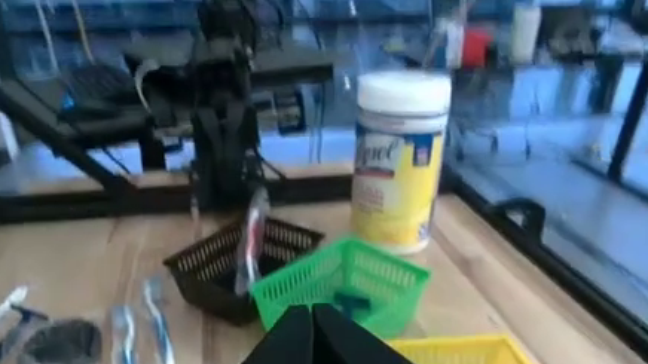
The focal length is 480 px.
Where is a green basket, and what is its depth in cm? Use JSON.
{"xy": [352, 268], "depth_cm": 55.7}
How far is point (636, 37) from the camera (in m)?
2.747
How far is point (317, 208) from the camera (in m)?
0.789
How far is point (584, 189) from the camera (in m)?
3.085
